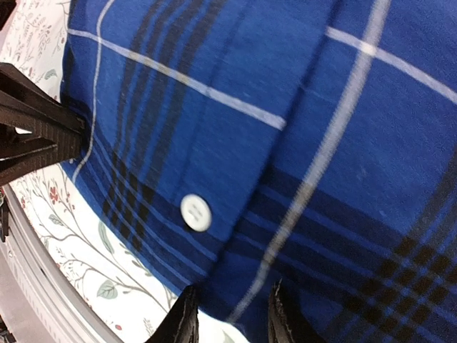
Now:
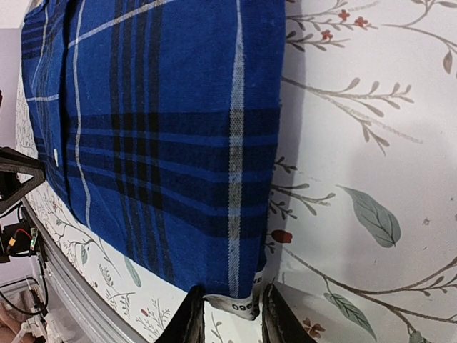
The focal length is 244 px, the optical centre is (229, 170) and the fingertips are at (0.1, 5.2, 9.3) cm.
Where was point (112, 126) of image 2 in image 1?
[396, 249]
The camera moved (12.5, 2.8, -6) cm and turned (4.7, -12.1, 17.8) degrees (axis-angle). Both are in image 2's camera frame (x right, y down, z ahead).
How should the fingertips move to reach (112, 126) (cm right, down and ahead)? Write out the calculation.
Match in image 1: (396, 249)
Lens distortion: too large to triangulate
Depth ≈ 10.5 cm
Right of the camera ≈ -5.6 cm
Down from the camera ≈ -2.0 cm
From the fingertips = (right, down, depth) - fingertips = (-5.6, -2.0, 10.5) - (0.1, 5.2, 9.3) = (-5.7, -7.2, 1.2) cm
Is that point where the fingertips would close? no
